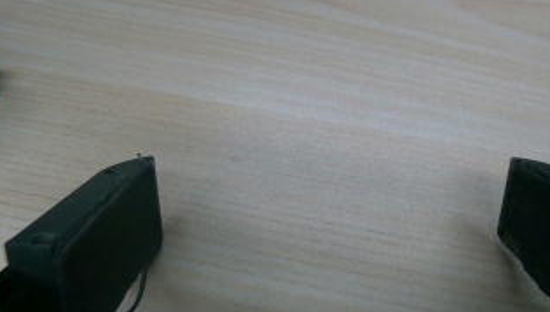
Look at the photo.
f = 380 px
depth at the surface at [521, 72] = 0.124 meters
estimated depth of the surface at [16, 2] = 0.143 meters
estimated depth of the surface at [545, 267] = 0.073 meters
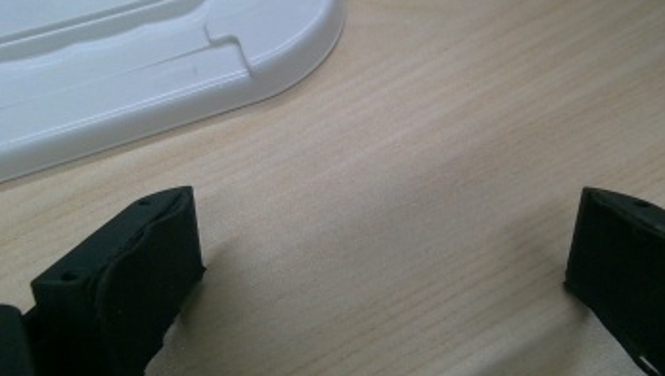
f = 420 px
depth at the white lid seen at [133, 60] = 0.122 meters
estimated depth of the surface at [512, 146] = 0.114 meters
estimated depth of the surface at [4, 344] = 0.053 meters
